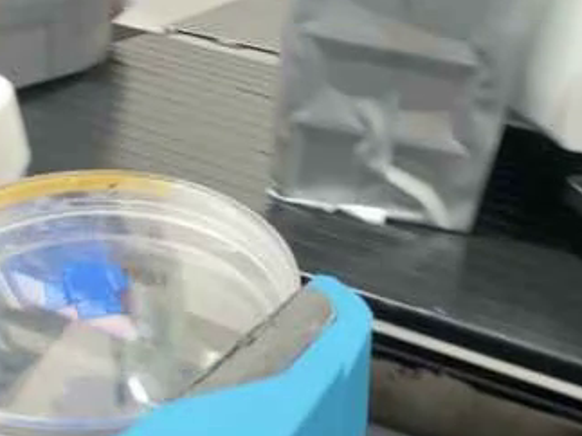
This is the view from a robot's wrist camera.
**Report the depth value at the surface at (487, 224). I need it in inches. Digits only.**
13.7

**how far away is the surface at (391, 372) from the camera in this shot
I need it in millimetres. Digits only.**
279

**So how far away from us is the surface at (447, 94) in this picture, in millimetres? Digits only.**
310

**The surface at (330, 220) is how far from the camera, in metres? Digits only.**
0.333

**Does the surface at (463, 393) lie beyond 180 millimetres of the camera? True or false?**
True

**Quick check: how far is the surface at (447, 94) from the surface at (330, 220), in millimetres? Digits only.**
72

